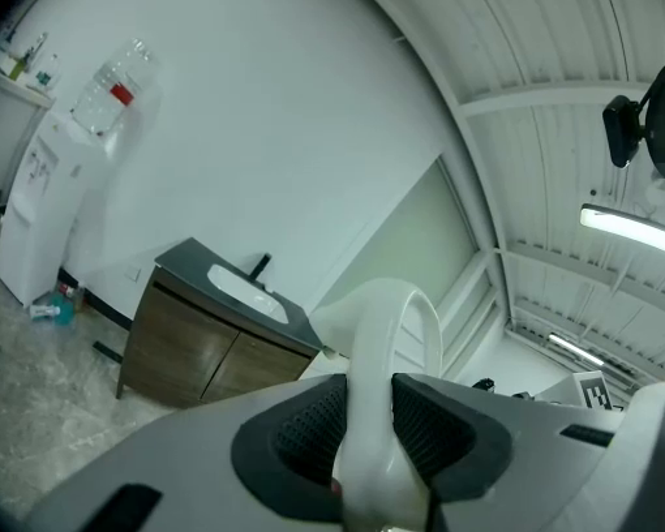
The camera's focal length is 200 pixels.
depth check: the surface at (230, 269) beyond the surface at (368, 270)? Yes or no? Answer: No
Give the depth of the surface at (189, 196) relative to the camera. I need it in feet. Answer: Roughly 3.0ft
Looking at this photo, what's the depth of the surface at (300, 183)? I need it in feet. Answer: Roughly 3.6ft
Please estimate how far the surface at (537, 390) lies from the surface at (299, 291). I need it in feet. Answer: Roughly 18.4ft
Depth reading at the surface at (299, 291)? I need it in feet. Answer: Roughly 4.2ft
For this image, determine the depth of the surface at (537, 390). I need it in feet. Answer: Roughly 8.1ft
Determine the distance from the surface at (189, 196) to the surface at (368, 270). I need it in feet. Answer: Roughly 4.3ft
